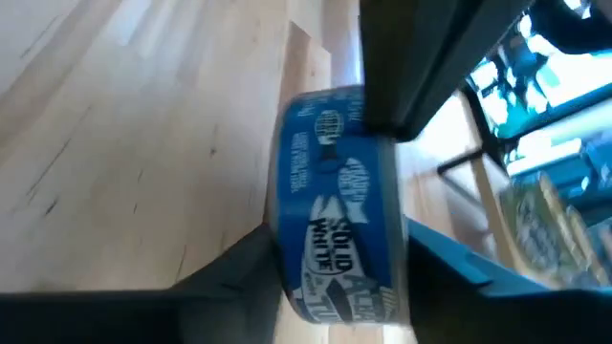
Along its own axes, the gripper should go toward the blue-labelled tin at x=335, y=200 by 0.2 inches left and 0.9 inches up.
